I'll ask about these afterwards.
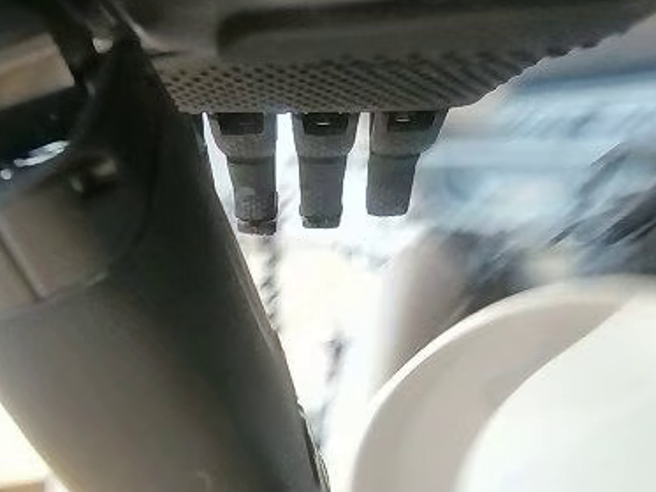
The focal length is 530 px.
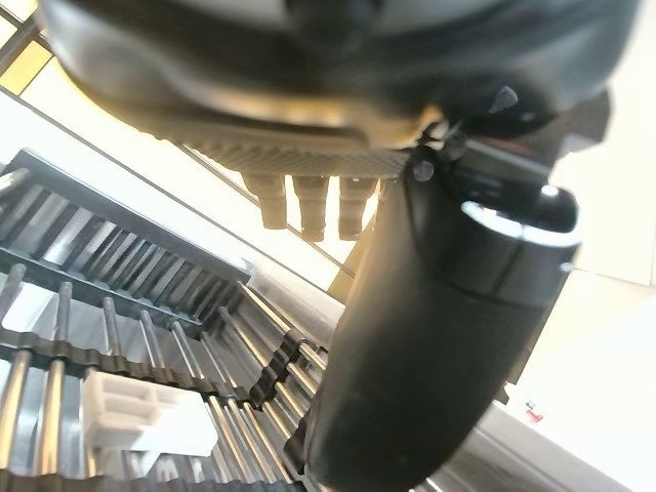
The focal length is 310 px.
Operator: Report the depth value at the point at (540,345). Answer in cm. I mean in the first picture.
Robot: 25.5
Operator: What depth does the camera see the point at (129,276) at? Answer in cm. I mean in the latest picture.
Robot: 27.3
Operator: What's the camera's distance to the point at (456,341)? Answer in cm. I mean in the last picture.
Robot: 5.4
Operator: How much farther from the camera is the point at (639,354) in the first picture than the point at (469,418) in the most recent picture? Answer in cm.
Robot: 18.8
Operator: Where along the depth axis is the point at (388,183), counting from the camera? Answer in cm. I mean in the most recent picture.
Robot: 7.9
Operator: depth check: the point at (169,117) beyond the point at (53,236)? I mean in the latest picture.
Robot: no
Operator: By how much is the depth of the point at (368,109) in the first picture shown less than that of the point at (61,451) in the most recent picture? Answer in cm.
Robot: 3.3
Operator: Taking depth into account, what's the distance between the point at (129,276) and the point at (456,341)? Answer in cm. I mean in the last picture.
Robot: 30.0
